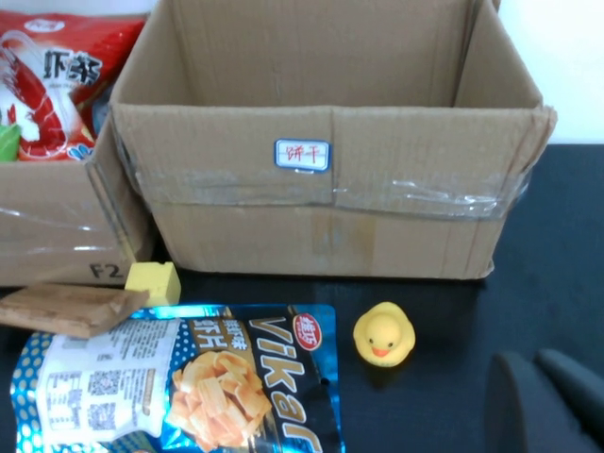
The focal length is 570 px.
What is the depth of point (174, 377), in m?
0.402
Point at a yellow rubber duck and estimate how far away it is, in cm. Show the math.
Location: (384, 333)
Endpoints: (366, 312), (401, 362)
Size in the image = √((401 − 366)² + (362 − 312)²) = 61 px
Real size ≈ 4.6 cm
Depth = focal length × real size ÷ size in the image = 570 × 4.6 ÷ 61 = 43.0 cm
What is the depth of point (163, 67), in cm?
49.5
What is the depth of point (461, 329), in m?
0.471
